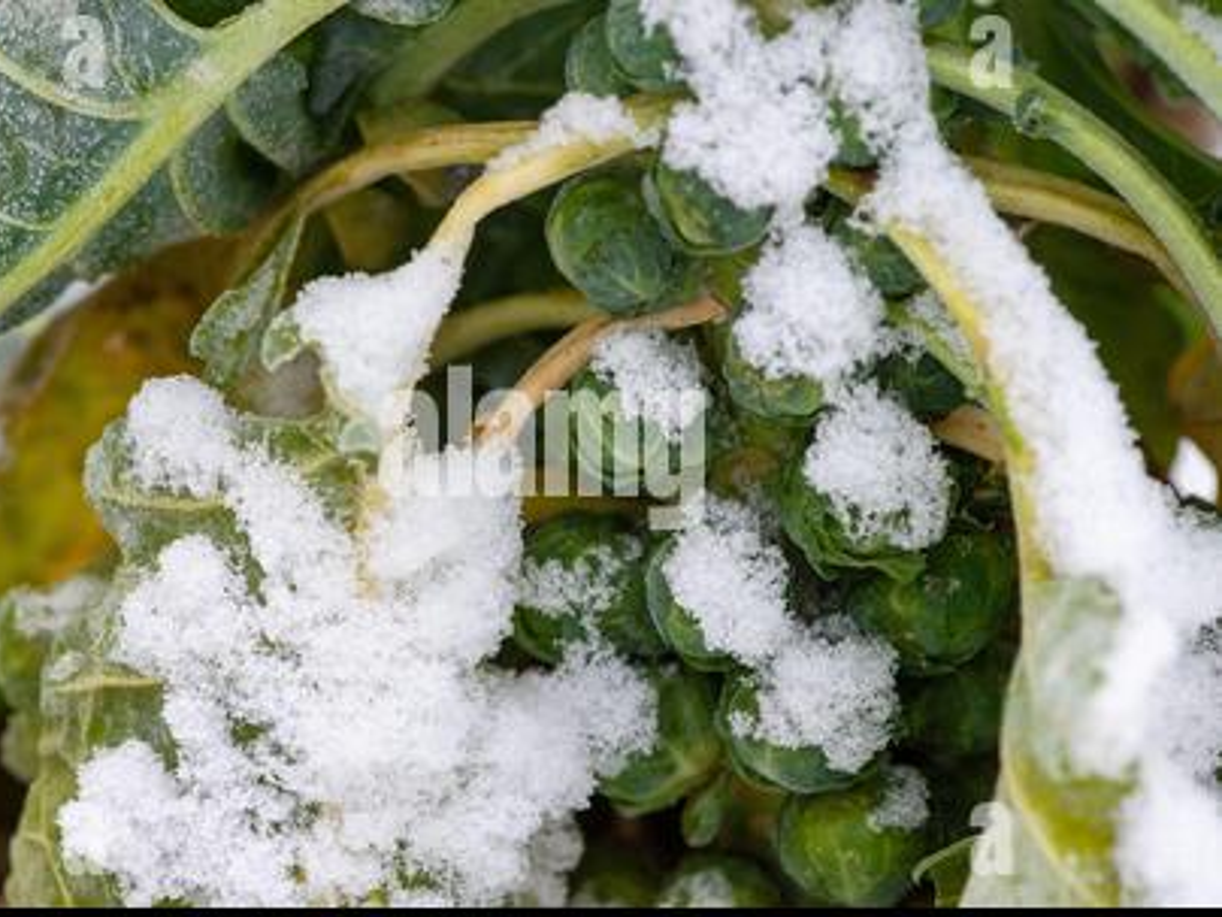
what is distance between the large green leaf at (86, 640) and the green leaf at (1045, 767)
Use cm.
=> Around 23.4 centimeters.
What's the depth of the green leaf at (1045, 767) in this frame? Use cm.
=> Around 59.9 centimeters.
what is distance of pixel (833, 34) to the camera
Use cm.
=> Around 64.1 centimeters.
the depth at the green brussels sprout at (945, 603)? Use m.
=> Around 0.668 meters.
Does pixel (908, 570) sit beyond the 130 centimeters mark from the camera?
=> Nope.
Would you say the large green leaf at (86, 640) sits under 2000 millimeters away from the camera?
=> Yep.
